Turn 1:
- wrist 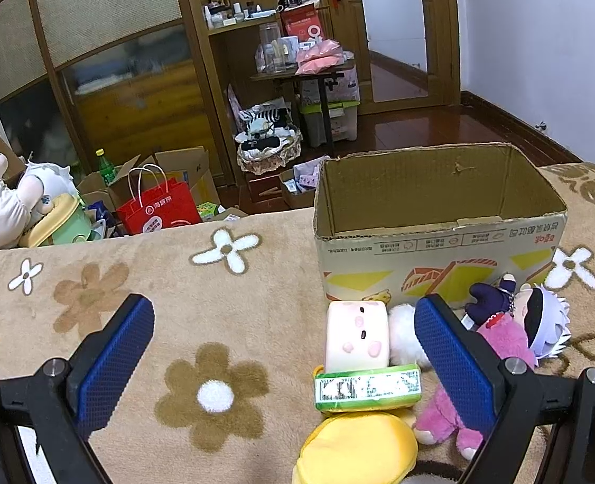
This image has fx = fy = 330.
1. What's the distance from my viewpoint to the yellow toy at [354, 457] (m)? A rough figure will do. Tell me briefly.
The yellow toy at [354, 457] sits about 0.20 m away.
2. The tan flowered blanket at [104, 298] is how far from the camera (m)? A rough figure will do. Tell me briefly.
Looks like 0.42 m.
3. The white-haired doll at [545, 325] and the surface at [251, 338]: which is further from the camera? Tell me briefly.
The surface at [251, 338] is more distant.
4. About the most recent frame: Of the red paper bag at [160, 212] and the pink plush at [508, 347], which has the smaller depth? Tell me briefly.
It's the pink plush.
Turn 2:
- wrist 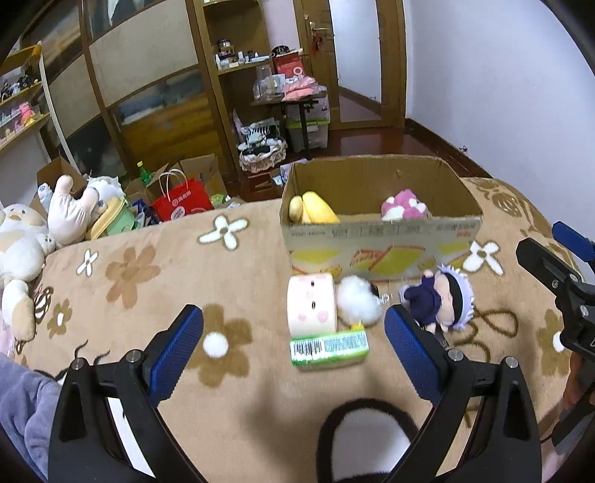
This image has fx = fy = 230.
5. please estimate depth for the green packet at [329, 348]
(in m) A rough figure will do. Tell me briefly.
Around 0.20 m.
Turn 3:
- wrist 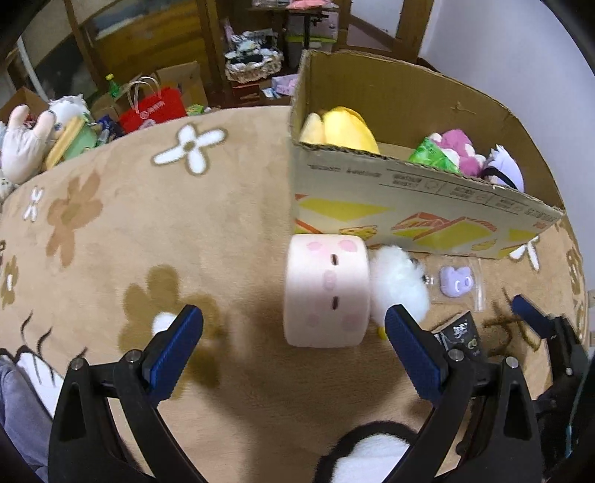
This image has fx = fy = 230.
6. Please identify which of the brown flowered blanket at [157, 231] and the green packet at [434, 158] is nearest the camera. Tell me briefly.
The nearer one is the green packet.
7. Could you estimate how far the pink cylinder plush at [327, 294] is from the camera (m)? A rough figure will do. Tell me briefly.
I'd say 0.13 m.
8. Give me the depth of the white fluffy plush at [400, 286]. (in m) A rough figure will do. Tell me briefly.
Roughly 0.13 m.
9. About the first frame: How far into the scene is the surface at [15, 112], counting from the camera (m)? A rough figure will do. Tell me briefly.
Maybe 1.11 m.
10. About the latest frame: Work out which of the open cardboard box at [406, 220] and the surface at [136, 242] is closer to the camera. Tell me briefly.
Pretty sure it's the open cardboard box at [406, 220].
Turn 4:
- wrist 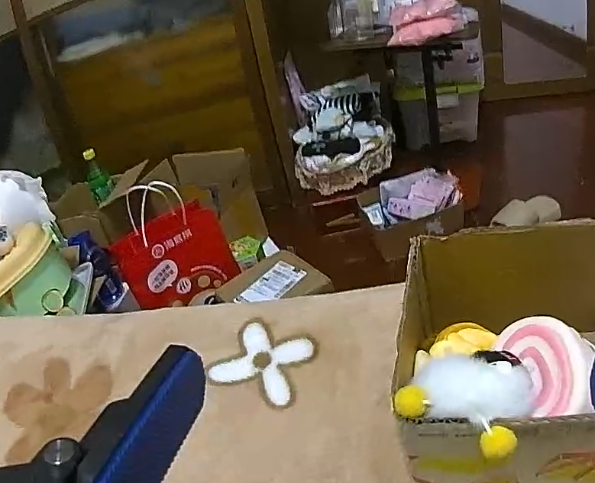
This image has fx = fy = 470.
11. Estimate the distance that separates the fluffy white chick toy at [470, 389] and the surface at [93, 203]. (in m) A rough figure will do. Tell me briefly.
Straight line: 1.10 m.
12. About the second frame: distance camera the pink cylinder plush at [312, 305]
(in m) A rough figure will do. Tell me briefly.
It's 0.23 m away.
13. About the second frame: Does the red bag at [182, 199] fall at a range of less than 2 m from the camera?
yep
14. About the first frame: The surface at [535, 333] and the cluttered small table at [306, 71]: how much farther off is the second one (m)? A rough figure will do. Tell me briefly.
Depth difference is 0.82 m.
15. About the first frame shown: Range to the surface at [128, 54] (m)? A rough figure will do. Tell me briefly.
Roughly 1.09 m from the viewpoint.
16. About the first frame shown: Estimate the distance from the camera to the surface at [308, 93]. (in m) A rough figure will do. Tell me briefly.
That's 1.44 m.
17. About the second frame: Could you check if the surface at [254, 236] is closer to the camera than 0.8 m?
yep
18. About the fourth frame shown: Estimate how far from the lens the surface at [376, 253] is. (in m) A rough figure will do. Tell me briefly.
Around 1.14 m.
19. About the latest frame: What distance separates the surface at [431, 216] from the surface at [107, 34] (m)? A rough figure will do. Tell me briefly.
It's about 1.07 m.
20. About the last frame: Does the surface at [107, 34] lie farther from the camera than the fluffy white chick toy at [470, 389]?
yep
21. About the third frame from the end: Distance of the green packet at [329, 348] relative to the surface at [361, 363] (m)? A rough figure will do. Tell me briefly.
Roughly 0.06 m in a straight line.
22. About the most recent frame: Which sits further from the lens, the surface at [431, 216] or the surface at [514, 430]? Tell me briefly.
The surface at [431, 216] lies farther out.
